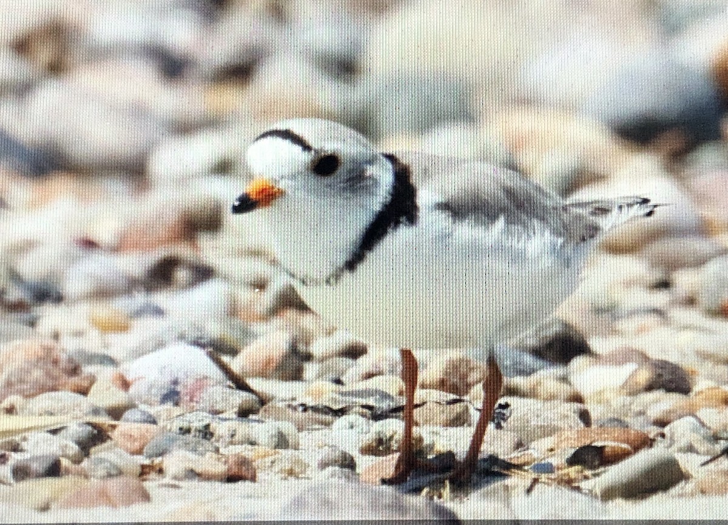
the pebble at (360, 505) max extent: 55 mm.
the gray pebble at (639, 476) z distance from camera: 524 mm.
the gray pebble at (639, 476) / the bird at (421, 250) distance: 110 mm.
